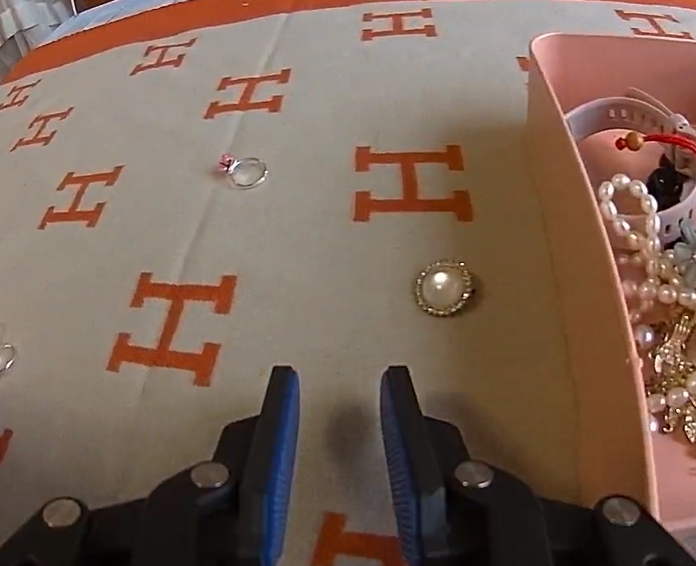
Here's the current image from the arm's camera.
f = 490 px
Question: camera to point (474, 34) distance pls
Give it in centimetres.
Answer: 25.8

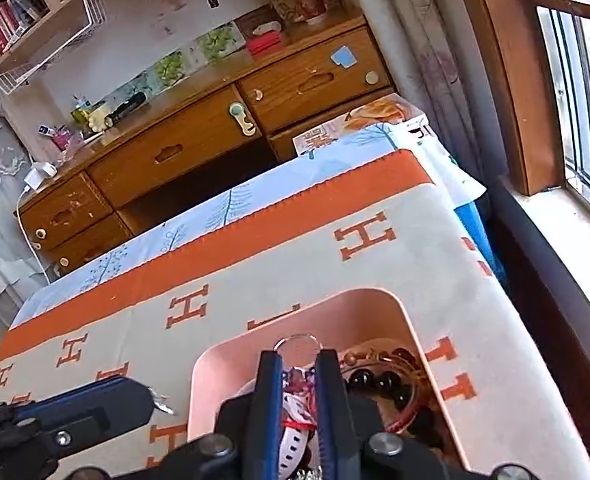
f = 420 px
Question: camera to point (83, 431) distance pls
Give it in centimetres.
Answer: 12.1

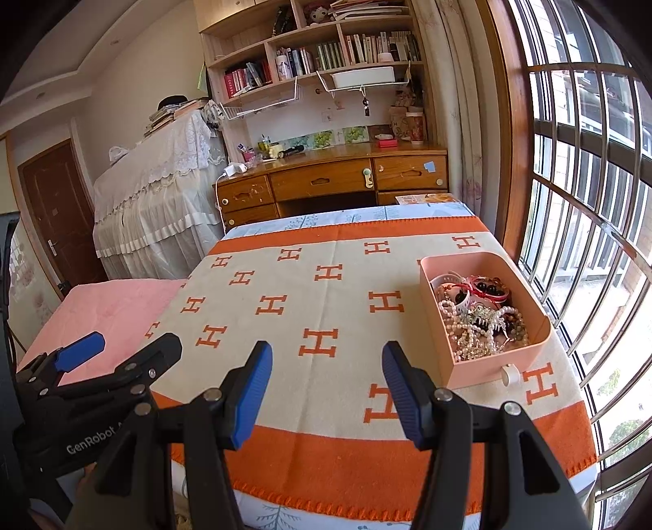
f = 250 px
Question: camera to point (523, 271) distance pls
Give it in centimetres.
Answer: 76.6

